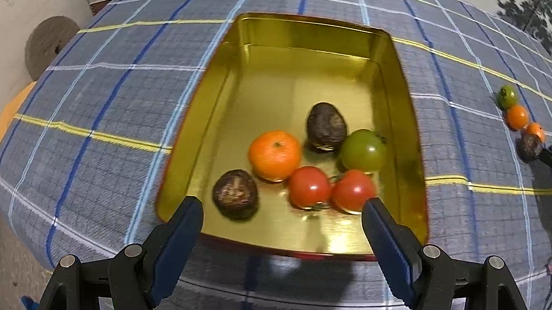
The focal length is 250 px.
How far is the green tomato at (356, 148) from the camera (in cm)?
19.6
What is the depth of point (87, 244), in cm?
15.5
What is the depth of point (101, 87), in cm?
26.2
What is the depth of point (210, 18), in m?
0.344
